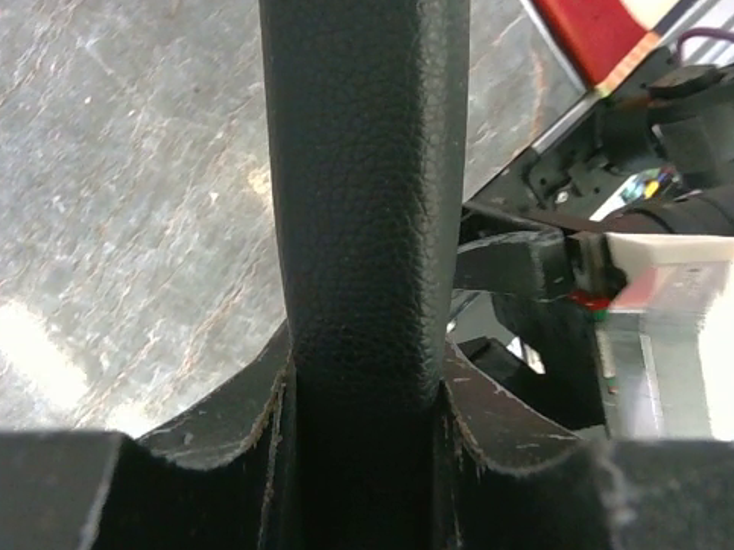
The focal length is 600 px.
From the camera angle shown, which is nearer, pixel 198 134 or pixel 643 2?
pixel 198 134

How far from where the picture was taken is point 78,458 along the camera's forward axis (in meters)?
0.034

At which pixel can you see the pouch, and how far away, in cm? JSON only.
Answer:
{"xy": [359, 170], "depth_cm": 8.3}

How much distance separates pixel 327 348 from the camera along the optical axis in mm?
95

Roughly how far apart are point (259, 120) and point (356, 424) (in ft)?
1.139

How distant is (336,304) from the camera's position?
3.59 inches

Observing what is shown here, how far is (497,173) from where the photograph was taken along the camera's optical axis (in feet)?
1.586

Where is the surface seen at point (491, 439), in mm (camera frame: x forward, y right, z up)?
(76, 16, -21)

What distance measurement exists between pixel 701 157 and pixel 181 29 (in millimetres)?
359

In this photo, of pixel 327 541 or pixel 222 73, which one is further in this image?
pixel 222 73

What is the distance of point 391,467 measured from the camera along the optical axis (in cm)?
9.8

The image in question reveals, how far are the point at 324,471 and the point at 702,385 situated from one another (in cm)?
9.4

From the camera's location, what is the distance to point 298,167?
86mm

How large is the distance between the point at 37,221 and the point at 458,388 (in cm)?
35.1

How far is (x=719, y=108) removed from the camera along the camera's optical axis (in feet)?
1.226

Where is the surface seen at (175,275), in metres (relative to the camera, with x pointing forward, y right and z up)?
(0.399, -0.128, 0.000)

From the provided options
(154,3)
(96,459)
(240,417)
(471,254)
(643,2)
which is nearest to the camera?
(96,459)

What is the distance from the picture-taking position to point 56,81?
0.364m
